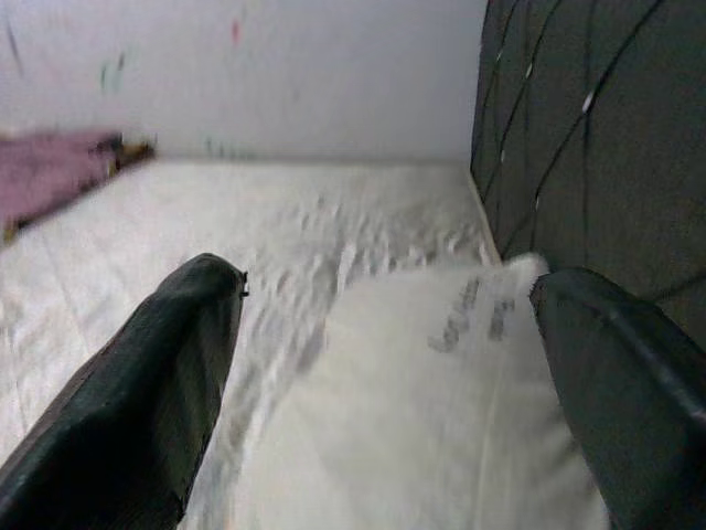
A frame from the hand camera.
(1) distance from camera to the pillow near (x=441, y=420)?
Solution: around 0.362 m
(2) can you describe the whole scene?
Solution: it looks like a bed or similar flat surface covered in a wrinkled whitish sheet, with a white pillow in front and a purplish cloth off to the left. a pale wall with a few coloured marks is at the back, and a dark grey panel with thin dark cords or lines stands on the right. two dark gripper fingers reach in from the bottom corners, and the image is a bit blurry.
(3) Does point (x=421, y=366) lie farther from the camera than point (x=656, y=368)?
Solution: yes
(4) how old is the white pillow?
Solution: i can't tell its age from a photo.
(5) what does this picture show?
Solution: a white pillow with some dark printing on it lies on a pale sheet between two dark gripper fingers, next to a dark grey panel.
